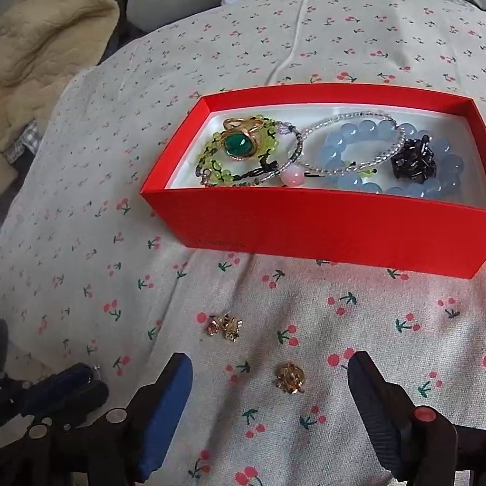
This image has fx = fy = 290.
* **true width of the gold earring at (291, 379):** 14mm
